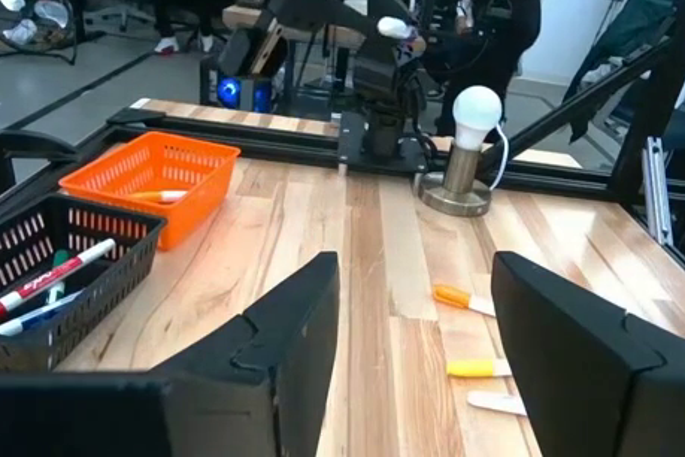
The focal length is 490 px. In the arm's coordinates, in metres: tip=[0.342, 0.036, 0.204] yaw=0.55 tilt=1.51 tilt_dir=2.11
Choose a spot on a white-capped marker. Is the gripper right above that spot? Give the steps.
White-capped marker: pixel (497, 402)
Spot straight below the gripper: below the picture
Offset right in the picture ≈ 0.098 m
Offset up in the picture ≈ 0.167 m
Picture right, in the arm's axes = (cos(yaw), sin(yaw)) = (cos(0.55), sin(0.55)) = (0.853, 0.523)
Picture up, in the arm's axes = (-sin(yaw), cos(yaw)) = (-0.523, 0.853)
Move = offset right × picture right + offset up × picture up = 0.098 × (0.853, 0.523) + 0.167 × (-0.523, 0.853) = (-0.004, 0.194) m
Target = tip + move = (0.342, 0.036) + (-0.004, 0.194) = (0.338, 0.230) m
Length of the move = √((-0.004)² + 0.194²) = 0.194 m
Lined up (within 0.02 m)? 0.194 ≥ 0.02, so no
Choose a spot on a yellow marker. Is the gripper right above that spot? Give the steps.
Yellow marker: pixel (464, 368)
Spot straight below the gripper: below the picture
Offset right in the picture ≈ 0.078 m
Offset up in the picture ≈ 0.195 m
Picture right, in the arm's axes = (cos(yaw), sin(yaw)) = (cos(0.55), sin(0.55)) = (0.853, 0.523)
Picture up, in the arm's axes = (-sin(yaw), cos(yaw)) = (-0.523, 0.853)
Move = offset right × picture right + offset up × picture up = 0.078 × (0.853, 0.523) + 0.195 × (-0.523, 0.853) = (-0.035, 0.207) m
Target = tip + move = (0.342, 0.036) + (-0.035, 0.207) = (0.307, 0.243) m
Length of the move = √((-0.035)² + 0.207²) = 0.210 m
Lined up (within 0.02 m)? 0.210 ≥ 0.02, so no
